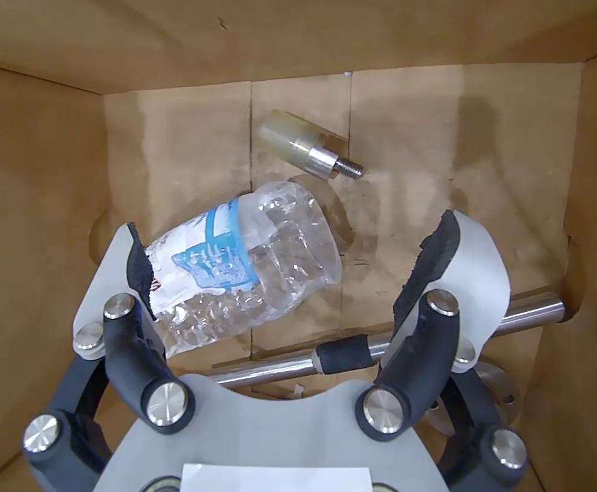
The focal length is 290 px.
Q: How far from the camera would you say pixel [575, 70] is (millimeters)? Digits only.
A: 129
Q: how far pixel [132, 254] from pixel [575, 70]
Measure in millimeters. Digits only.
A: 223
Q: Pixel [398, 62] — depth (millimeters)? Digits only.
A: 138
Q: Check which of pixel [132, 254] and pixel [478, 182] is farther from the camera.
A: pixel [478, 182]
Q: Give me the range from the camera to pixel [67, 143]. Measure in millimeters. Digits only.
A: 162
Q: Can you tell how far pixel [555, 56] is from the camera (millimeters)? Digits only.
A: 123
